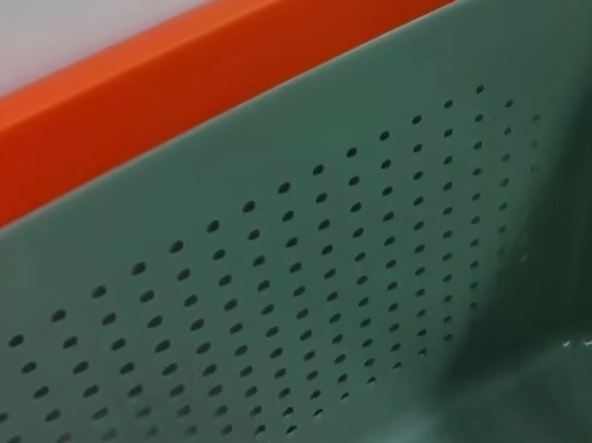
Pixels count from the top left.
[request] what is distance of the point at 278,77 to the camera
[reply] 21.1 cm
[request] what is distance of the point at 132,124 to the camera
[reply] 19.6 cm
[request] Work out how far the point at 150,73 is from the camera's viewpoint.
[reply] 19.2 cm
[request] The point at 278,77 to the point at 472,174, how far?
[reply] 8.4 cm
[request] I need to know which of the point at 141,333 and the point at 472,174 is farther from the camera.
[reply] the point at 472,174
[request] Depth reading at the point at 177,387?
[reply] 25.7 cm
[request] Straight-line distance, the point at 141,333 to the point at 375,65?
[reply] 8.3 cm
